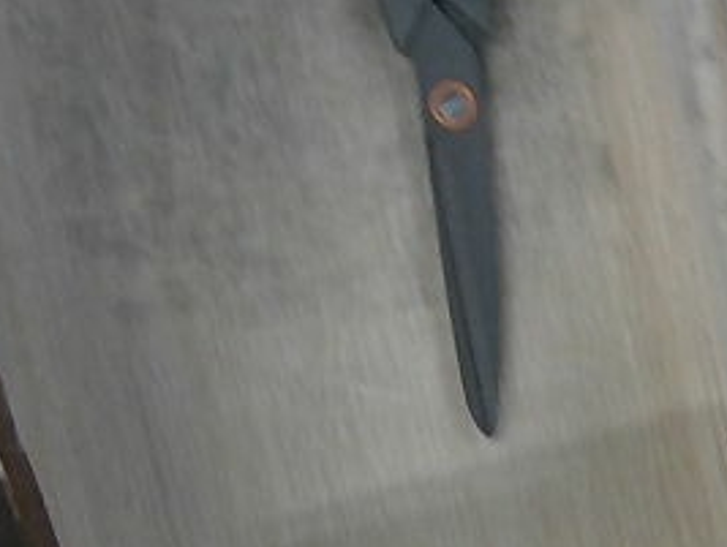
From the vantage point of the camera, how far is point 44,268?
30.7 cm

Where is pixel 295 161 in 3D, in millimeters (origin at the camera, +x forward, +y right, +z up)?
(301, -16, 26)

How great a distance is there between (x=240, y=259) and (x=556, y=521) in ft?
0.329

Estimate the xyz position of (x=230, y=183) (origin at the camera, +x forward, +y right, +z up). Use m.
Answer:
(0.302, -0.031, 0.021)

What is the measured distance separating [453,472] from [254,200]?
0.082 m

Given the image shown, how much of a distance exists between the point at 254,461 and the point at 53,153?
8.7 cm

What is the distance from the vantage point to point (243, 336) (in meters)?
0.308

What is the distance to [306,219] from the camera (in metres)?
0.303

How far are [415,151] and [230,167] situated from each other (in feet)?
0.143

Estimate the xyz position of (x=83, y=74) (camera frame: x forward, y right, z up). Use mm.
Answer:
(300, -64, 46)

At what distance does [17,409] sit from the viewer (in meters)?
0.313

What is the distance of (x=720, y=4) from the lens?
0.818 ft

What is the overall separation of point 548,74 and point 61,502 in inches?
6.12

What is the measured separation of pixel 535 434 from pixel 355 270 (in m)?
0.059

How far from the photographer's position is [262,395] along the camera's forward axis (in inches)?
12.20

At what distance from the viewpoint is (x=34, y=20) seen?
0.978 ft

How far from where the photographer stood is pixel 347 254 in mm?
304

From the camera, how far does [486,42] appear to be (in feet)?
0.969
